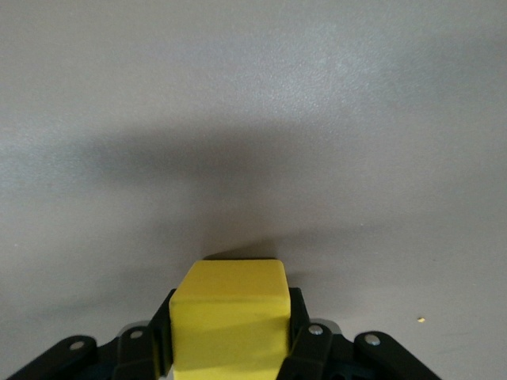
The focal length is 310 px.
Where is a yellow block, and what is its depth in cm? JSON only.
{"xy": [230, 308], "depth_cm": 12.0}
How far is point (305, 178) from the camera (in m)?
0.158
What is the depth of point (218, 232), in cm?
16.5
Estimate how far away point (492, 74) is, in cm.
14.7
